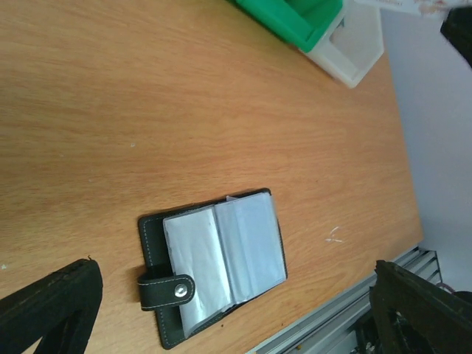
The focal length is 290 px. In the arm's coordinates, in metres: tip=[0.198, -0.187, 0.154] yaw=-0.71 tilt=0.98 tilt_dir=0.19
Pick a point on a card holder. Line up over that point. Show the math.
Card holder: pixel (164, 290)
Spot straight below the gripper: (94, 261)
Gap right in the image ≈ 0.044 m
Gap up in the image ≈ -0.020 m
Image right, in the arm's axes = (cos(yaw), sin(yaw)) = (cos(-0.71), sin(-0.71)) = (0.758, -0.652)
Image up, in the arm's axes = (-sin(yaw), cos(yaw)) = (0.652, 0.758)
Move = gap right · image right + gap up · image up = 0.044 · (0.758, -0.652) + (-0.020) · (0.652, 0.758) = (0.020, -0.044) m
Goal = tip + move = (0.198, -0.187) + (0.020, -0.044) = (0.218, -0.231) m
Distance to move = √(0.020² + (-0.044)²) = 0.048 m
Lined up before moving (within 0.02 m)? 0.048 ≥ 0.02, so no
